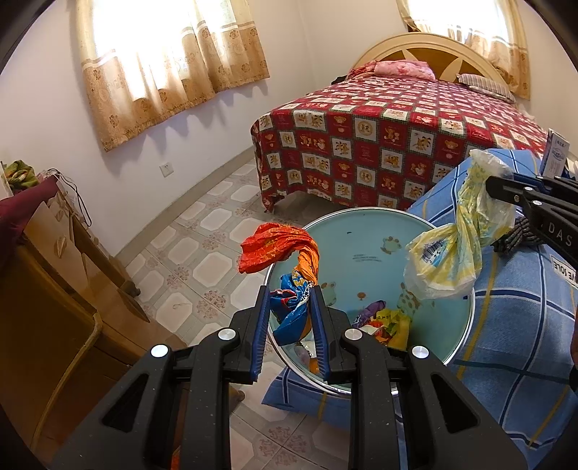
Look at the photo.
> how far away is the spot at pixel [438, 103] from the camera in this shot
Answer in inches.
27.2 inches
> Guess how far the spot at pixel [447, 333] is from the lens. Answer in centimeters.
17.8 centimeters
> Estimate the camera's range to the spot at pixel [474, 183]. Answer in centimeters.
13.6 centimeters
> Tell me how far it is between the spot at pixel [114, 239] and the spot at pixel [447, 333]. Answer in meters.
1.636 meters
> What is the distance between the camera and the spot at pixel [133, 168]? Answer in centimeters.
112.3 centimeters
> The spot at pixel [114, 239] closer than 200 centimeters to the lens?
Yes
